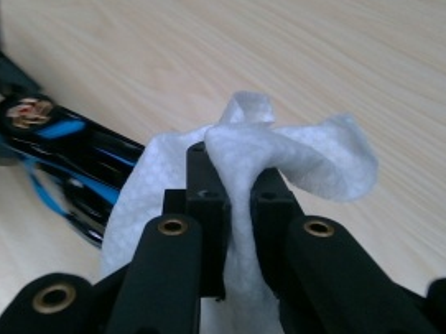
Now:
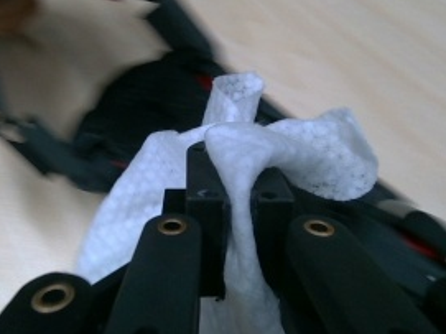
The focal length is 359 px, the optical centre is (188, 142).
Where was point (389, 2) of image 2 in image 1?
[266, 44]
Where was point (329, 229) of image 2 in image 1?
on the gripper
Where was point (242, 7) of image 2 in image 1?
[150, 56]
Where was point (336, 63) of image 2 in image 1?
[224, 97]
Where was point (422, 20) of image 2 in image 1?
[290, 57]
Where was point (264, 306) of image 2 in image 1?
moved
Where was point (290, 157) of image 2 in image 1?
moved
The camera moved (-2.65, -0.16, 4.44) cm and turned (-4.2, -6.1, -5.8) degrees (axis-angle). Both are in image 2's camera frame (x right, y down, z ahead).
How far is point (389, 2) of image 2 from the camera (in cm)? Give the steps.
In image 1: (266, 44)
Lens distortion: small
With the camera's turn undone = (266, 44) rotated by (4.2, 6.1, 5.8) degrees = (321, 22)
Parallax in x = 321 − 389 = -68 px
Pixels from centre = 321 − 188 = 133 px
Depth = (focal length × move right − pixels from centre × move ahead) ÷ parallax = (359 × (-2.65) − 133 × 4.44) ÷ (-68) = (-951.35 − 590.52) ÷ (-68) = -1541.87 ÷ (-68) = 22.7 cm
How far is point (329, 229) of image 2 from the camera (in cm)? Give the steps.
In image 1: it moves with the camera, so can't triangulate
Depth ≈ 6.8 cm
